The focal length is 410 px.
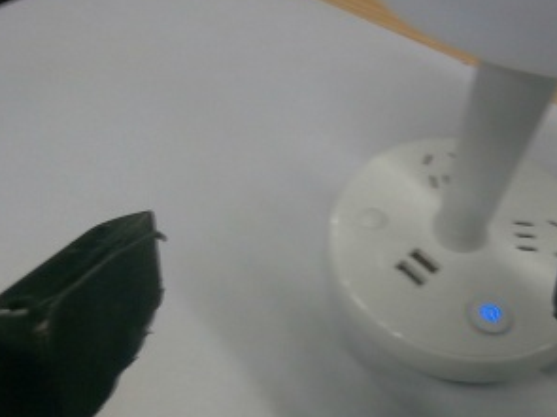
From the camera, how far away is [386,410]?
0.167m

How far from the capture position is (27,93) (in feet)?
1.090

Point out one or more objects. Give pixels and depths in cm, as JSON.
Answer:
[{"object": "lit blue button", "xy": [488, 314], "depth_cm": 15.2}, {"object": "stem", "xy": [493, 140], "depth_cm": 12.1}]

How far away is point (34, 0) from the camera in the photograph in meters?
0.421

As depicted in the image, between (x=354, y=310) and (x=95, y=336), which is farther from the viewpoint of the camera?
(x=354, y=310)

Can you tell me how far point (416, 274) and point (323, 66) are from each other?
0.632 ft

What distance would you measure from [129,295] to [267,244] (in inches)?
5.74

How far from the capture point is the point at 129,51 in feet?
1.144

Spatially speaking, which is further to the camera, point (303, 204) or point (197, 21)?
point (197, 21)

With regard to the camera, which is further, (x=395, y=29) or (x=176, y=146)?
(x=395, y=29)

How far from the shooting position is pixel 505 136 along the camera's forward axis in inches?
4.68

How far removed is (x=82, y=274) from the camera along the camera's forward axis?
0.067 m

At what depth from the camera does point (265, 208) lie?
0.236 metres

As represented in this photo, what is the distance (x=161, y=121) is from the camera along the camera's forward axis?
11.51 inches

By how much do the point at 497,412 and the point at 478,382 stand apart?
0.020 m

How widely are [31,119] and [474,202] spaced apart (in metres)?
0.307

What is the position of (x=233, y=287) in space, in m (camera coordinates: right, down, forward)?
(-0.022, 0.040, 0.210)

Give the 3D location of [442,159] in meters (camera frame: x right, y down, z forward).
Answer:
(0.082, -0.025, 0.199)
